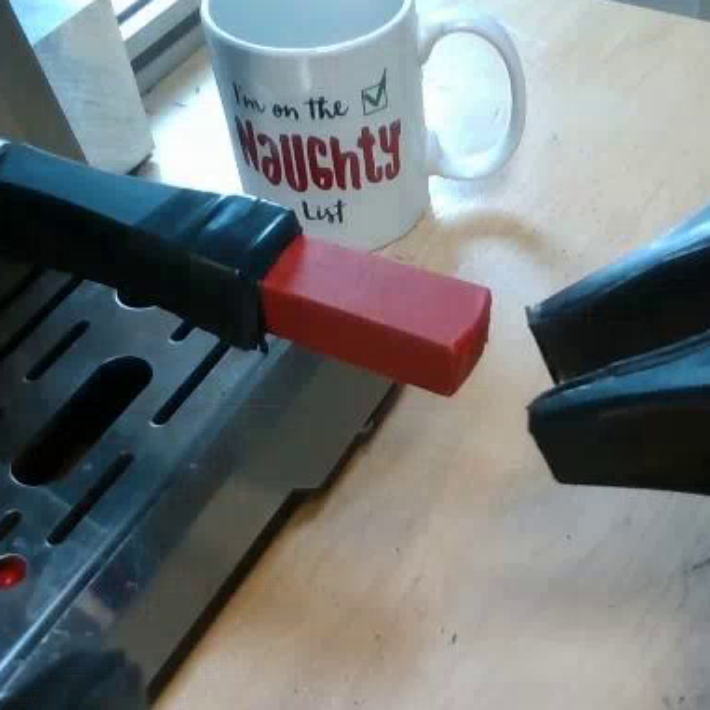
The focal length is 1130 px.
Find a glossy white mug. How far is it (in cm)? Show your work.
Position in the image: (330, 109)
Edges: (230, 122), (522, 122)
Size in pixels = 522 - 230 = 292 px
Real size ≈ 12.1 cm
Distance from the camera = focal length * real size / size in pixels = 1130 * 12.1 / 292 = 46.8 cm
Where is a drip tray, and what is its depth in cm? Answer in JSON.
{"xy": [4, 425], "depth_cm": 34.6}
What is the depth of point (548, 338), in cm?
24.9
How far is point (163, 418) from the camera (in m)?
0.348
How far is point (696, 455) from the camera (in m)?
0.224
